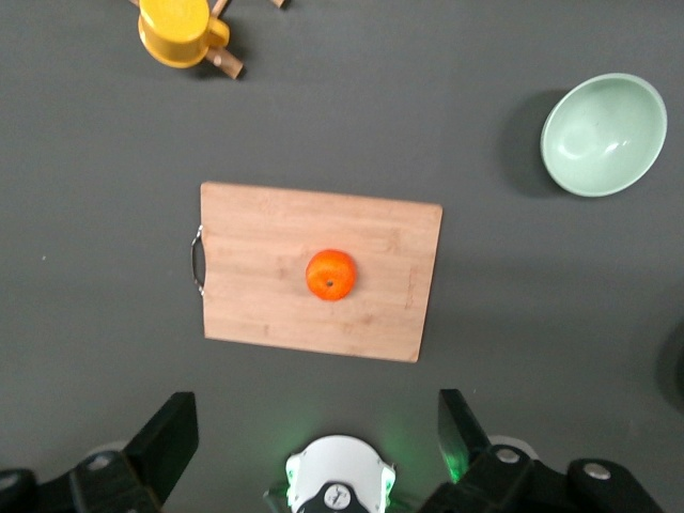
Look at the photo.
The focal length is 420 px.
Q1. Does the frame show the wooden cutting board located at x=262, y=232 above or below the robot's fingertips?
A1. above

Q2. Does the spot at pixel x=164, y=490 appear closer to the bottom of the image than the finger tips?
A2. yes

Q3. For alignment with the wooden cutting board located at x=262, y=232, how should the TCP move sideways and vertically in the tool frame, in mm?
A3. left: 107 mm, then up: 65 mm

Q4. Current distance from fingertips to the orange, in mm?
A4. ~374 mm

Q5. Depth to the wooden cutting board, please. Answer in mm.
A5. ~583 mm

